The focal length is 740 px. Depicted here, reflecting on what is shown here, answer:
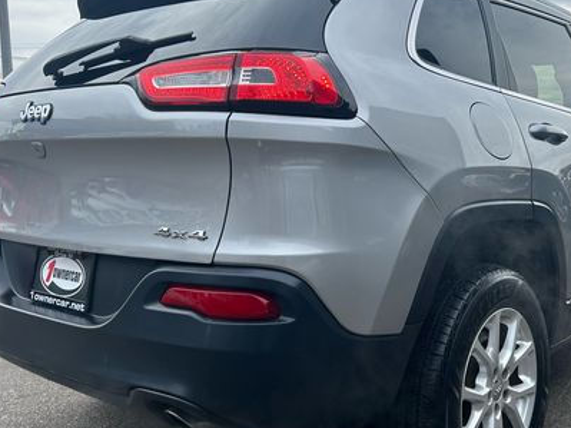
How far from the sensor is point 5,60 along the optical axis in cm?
1441

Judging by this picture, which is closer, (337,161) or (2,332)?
(337,161)

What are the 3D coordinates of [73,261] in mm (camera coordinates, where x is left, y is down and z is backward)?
(633, 142, -2280)

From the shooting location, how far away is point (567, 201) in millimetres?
2779

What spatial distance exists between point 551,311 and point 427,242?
1004 mm

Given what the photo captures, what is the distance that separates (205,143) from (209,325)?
0.47 metres

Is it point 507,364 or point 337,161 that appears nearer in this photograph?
point 337,161

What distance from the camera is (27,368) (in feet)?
8.06

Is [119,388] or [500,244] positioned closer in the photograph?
[119,388]

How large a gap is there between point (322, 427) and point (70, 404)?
5.97 feet

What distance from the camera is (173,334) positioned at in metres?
1.94

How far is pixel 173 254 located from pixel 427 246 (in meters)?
0.71

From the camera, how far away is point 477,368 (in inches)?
93.2

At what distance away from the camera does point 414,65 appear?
2.24m

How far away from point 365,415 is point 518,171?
39.7 inches

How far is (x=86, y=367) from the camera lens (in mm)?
2170

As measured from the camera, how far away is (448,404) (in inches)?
84.5

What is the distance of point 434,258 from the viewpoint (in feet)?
7.01

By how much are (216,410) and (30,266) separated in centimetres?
89

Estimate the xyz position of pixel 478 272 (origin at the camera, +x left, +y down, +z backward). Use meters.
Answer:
(-0.63, 0.19, -2.35)

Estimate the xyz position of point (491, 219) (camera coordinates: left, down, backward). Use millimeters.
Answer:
(-678, 19, -2374)
